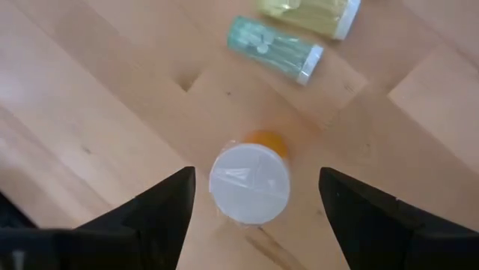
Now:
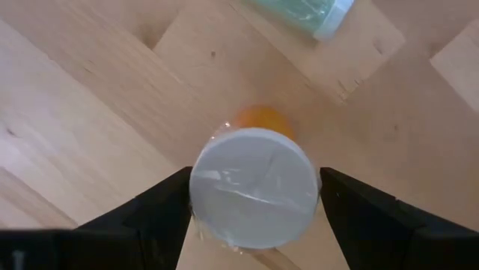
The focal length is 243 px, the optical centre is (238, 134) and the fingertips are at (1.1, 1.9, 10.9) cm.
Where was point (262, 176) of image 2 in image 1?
[253, 173]
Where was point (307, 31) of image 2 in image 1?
[293, 78]
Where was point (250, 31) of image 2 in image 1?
[254, 79]
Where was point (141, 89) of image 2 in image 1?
[178, 118]
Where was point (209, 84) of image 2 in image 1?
[226, 114]
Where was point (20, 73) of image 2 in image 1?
[95, 108]
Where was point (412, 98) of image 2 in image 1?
[377, 123]
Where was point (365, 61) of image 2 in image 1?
[339, 97]
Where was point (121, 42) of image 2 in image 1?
[166, 86]
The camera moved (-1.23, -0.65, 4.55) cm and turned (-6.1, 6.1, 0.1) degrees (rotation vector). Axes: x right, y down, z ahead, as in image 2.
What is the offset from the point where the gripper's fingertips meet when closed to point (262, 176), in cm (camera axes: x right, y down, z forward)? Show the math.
Same point in image 1: (253, 173)
Lens distortion: small
Without the rotation = (253, 173) rotated by (6.1, -6.1, -0.1) degrees = (227, 147)
Disparity in x = 227 - 262 = -35 px
Pixels from centre = 227 - 238 = -11 px
Depth = (focal length · move right - pixels from centre · move ahead) / disparity = (243 · (-1.23) - (-11) · 4.55) / (-35) = (-298.89 - (-50.05)) / (-35) = -248.84 / (-35) = 7.1 cm
Right of the camera = (x - centre x) · depth / focal length = (262 - 238) · 7.1 / 243 = 0.7 cm
Down from the camera = (y - centre y) · depth / focal length = (176 - 134) · 7.1 / 243 = 1.2 cm
From the fingertips = (right, down, depth) - fingertips = (0.7, 1.2, 7.1) - (1.1, 1.9, 10.9) = (-0.4, -0.7, -3.8) cm
Between the fingers? no
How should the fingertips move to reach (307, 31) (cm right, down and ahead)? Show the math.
Same point in image 1: (293, 78)
Lens distortion: small
Without the rotation = (293, 78) rotated by (6.1, -6.1, -0.1) degrees = (267, 51)
Disparity in x = 267 - 307 = -40 px
Pixels from centre = 267 - 238 = 29 px
Depth = (focal length · move right - pixels from centre · move ahead) / disparity = (243 · (-1.23) - 29 · 4.55) / (-40) = (-298.89 - 131.95) / (-40) = -430.84 / (-40) = 10.8 cm
Right of the camera = (x - centre x) · depth / focal length = (307 - 238) · 10.8 / 243 = 3.1 cm
Down from the camera = (y - centre y) · depth / focal length = (31 - 134) · 10.8 / 243 = -4.6 cm
From the fingertips = (right, down, depth) - fingertips = (3.1, -4.6, 10.8) - (1.1, 1.9, 10.9) = (2.0, -6.5, -0.1) cm
Between the fingers? no
